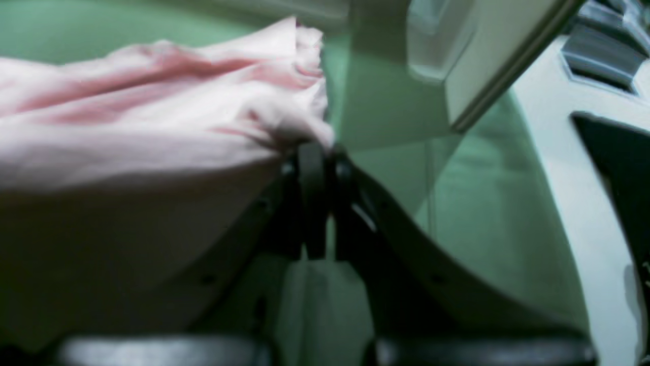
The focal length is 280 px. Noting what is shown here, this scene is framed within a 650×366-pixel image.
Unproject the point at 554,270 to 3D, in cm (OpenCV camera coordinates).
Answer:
(26.2, 10.0, 31.6)

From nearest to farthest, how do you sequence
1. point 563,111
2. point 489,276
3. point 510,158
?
1. point 489,276
2. point 510,158
3. point 563,111

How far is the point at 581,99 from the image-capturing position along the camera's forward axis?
0.509 meters

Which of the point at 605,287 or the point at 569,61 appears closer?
the point at 605,287

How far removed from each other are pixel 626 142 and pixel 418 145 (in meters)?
0.401

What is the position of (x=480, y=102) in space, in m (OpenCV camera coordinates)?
(0.198, -0.104, 0.356)

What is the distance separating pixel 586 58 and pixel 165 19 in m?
0.818

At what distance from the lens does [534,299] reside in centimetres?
29.8

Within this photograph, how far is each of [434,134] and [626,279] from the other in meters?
0.294

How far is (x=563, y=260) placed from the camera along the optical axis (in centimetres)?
32.5

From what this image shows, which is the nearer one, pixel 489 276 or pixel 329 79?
pixel 489 276

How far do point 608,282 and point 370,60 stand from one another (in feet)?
1.422

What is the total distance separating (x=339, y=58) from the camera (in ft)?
1.435

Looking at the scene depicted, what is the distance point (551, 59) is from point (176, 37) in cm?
69.4

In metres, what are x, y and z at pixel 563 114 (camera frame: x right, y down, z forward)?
(0.411, -0.120, 0.477)

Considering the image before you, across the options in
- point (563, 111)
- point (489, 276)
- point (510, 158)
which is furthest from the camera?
point (563, 111)

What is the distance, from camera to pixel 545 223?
344 millimetres

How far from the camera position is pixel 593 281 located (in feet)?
1.079

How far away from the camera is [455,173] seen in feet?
1.189

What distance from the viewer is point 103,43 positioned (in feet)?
1.273

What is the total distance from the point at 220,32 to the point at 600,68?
0.756m

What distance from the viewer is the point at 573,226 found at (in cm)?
36.0

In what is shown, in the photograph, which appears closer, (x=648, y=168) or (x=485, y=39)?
(x=485, y=39)
